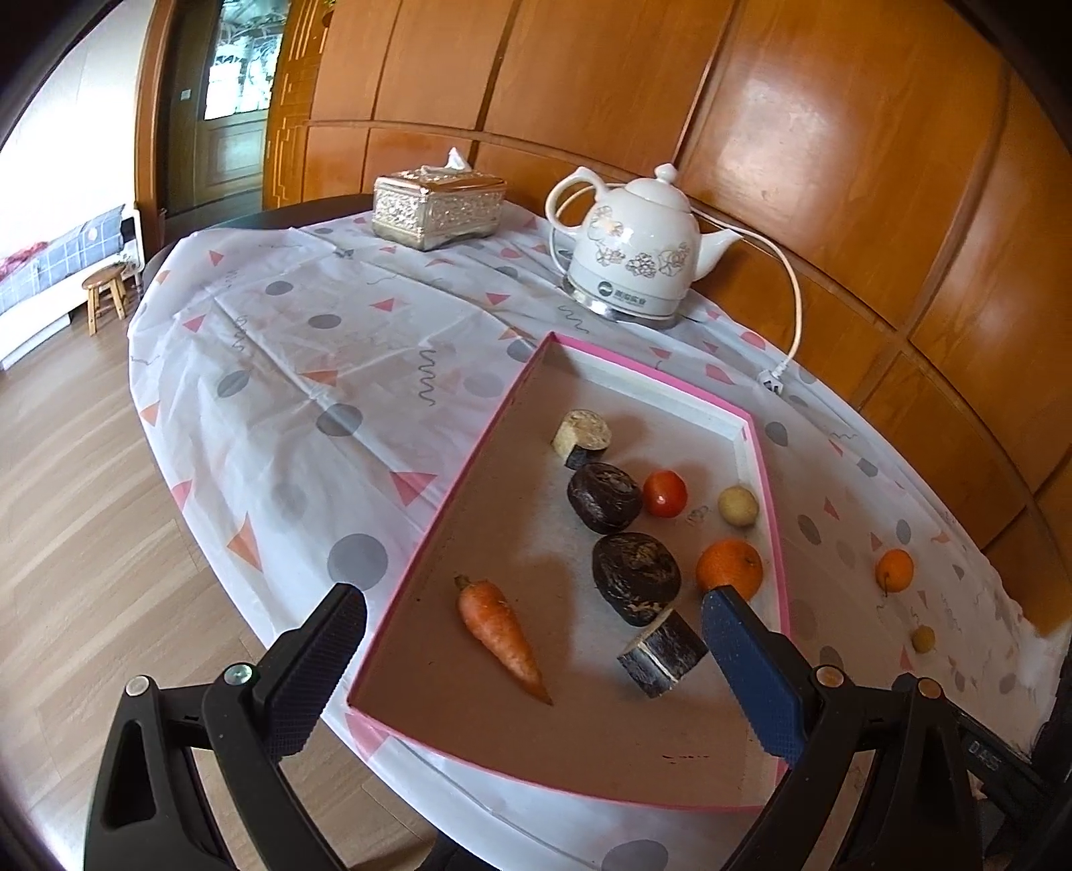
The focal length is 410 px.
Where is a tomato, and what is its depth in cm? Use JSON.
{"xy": [665, 494], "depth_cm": 23.1}
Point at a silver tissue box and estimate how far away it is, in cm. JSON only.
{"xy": [437, 208], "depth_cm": 44.2}
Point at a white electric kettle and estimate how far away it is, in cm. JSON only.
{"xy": [637, 252], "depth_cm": 38.4}
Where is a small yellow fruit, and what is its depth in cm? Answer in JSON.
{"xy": [738, 504], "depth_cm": 24.6}
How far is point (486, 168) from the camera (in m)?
0.600
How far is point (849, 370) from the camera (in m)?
0.425
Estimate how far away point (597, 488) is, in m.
0.215
